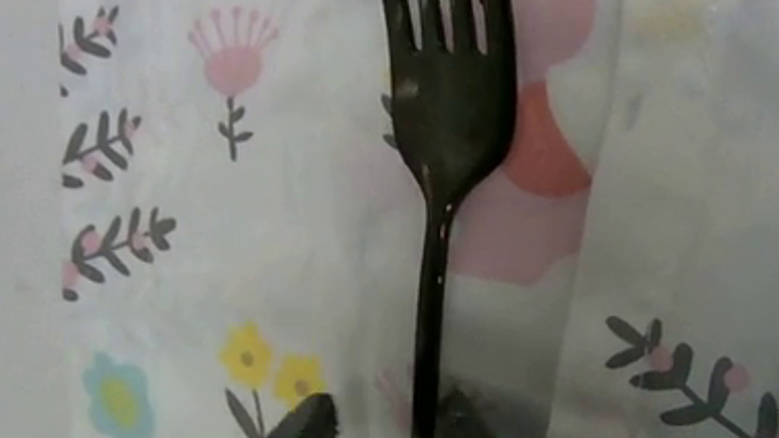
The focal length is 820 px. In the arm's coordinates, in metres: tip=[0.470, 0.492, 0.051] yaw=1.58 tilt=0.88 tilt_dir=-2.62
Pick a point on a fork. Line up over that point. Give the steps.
Fork: pixel (455, 71)
Going straight down, the gripper lands at: (405, 401)
Gap right in the picture ≈ 0.015 m
Gap up in the picture ≈ 0.059 m
Picture right, in the arm's axes = (cos(yaw), sin(yaw)) = (cos(1.58), sin(1.58)) = (-0.009, 1.000)
Picture up, in the arm's axes = (-sin(yaw), cos(yaw)) = (-1.000, -0.009)
Move = gap right · picture right + gap up · picture up = 0.015 · (-0.009, 1.000) + 0.059 · (-1.000, -0.009) = (-0.059, 0.014) m
New position = tip + move = (0.470, 0.492) + (-0.059, 0.014) = (0.411, 0.506) m
Length of the move = √((-0.059)² + 0.014²) = 0.061 m
Already lined up (within 0.02 m)? 0.061 ≥ 0.02, so no
